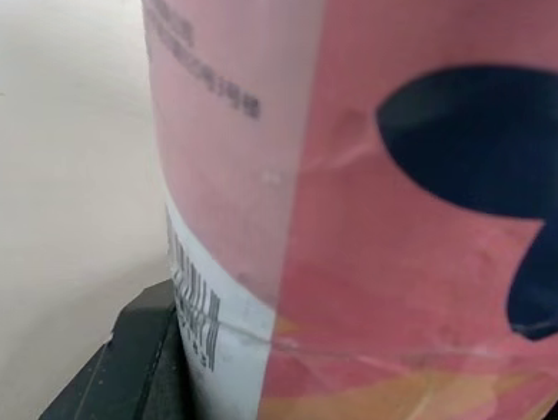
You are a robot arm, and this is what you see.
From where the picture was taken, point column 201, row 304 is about 5.9 centimetres away.
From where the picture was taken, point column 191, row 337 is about 6.5 centimetres away.
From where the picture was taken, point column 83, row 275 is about 11.2 centimetres away.
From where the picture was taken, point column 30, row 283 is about 11.1 centimetres away.
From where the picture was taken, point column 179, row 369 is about 7.1 centimetres away.
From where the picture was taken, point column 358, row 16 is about 4.2 centimetres away.
